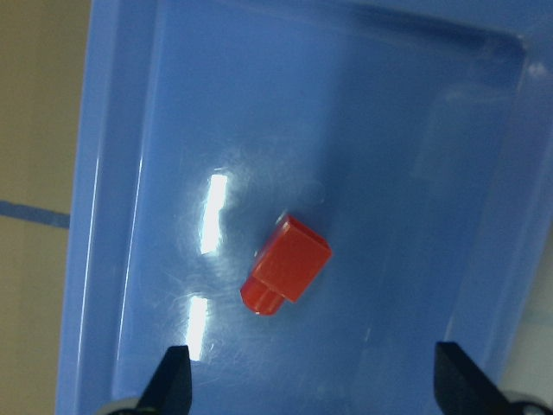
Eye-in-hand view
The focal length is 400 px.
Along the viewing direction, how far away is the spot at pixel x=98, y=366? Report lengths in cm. 24.7 centimeters.
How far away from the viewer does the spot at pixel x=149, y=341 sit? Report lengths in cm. 25.9 centimeters.
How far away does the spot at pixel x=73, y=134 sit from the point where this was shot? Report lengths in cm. 23.8 centimeters.
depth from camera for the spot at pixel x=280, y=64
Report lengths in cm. 23.1 centimeters.
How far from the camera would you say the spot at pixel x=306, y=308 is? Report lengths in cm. 25.6 centimeters.
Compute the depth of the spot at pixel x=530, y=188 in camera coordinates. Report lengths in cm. 23.8 centimeters.
